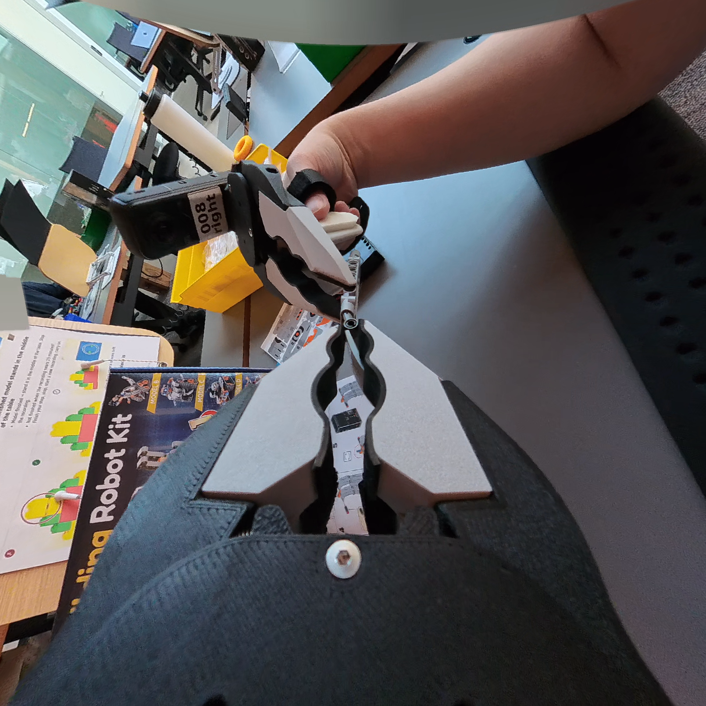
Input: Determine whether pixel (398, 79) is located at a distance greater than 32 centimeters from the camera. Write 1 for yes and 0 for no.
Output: 1
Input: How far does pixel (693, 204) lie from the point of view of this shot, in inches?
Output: 8.6 inches
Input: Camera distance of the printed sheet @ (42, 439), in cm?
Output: 34.2 centimeters
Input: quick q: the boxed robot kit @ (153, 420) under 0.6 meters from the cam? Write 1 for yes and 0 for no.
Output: 1
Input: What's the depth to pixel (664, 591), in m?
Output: 0.194 meters
